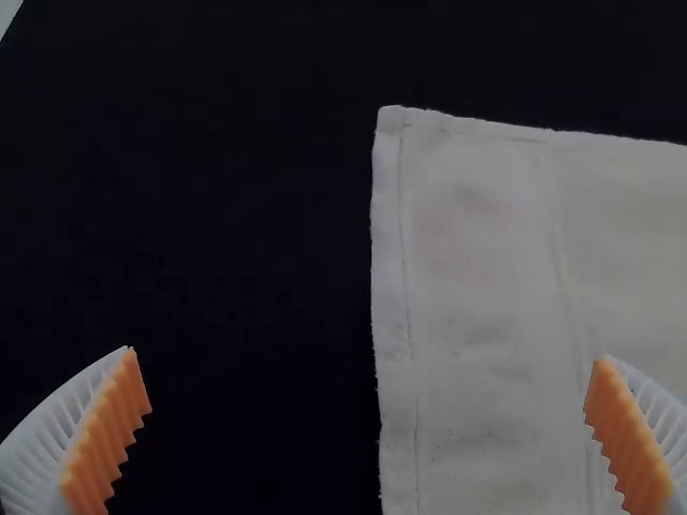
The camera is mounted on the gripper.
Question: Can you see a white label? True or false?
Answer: false

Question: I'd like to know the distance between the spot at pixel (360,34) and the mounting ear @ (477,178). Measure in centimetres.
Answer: I can't see the mounting ear here.

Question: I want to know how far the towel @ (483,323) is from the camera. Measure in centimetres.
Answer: The towel @ (483,323) sits about 23.5 centimetres away.

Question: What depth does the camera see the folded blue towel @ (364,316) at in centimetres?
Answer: There isn't a folded blue towel in this view.

